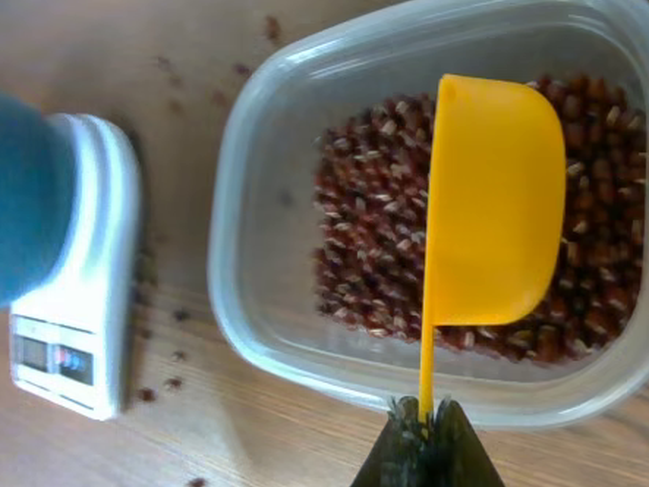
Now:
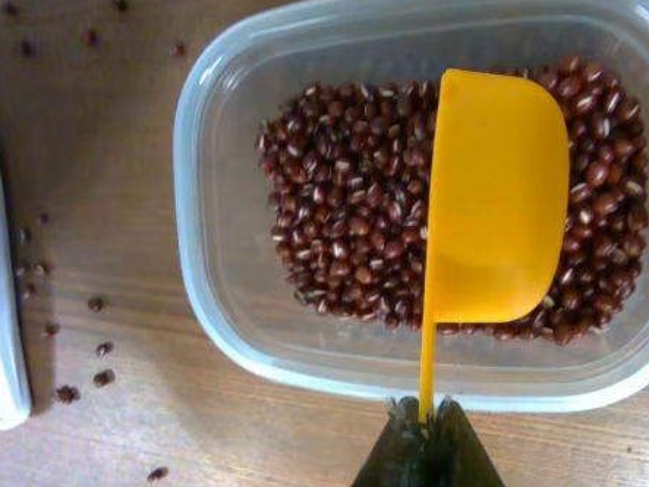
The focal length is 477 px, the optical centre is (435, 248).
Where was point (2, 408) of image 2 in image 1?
[96, 399]
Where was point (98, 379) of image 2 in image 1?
[169, 384]
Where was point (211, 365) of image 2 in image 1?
[254, 381]
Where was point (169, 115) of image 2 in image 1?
[259, 155]
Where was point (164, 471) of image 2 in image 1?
[202, 482]
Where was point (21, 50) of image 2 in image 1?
[171, 107]
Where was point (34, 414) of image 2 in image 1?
[122, 411]
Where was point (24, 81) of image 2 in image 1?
[169, 132]
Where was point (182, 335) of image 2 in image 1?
hidden
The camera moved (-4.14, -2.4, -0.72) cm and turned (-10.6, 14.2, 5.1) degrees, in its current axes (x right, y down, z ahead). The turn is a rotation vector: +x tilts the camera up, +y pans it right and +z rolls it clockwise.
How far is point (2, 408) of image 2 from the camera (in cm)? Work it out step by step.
In image 1: (96, 399)
Lens distortion: small
Corrected for the turn = (96, 399) rotated by (10.6, -14.2, -5.1) degrees = (-82, 371)
Disparity in x = -82 − 2 = -84 px
Pixels from centre = -82 − 435 = -517 px
Depth = (focal length × move right − pixels from centre × move ahead) ÷ disparity = (477 × (-4.14) − (-517) × (-0.72)) ÷ (-84) = (-1974.78 − 372.24) ÷ (-84) = -2347.02 ÷ (-84) = 27.9 cm
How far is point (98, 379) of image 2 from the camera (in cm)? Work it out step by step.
In image 1: (169, 384)
Lens distortion: small
Corrected for the turn = (169, 384) rotated by (10.6, -14.2, -5.1) degrees = (15, 340)
Disparity in x = 15 − 98 = -83 px
Pixels from centre = 15 − 435 = -420 px
Depth = (focal length × move right − pixels from centre × move ahead) ÷ disparity = (477 × (-4.14) − (-420) × (-0.72)) ÷ (-83) = (-1974.78 − 302.4) ÷ (-83) = -2277.18 ÷ (-83) = 27.4 cm
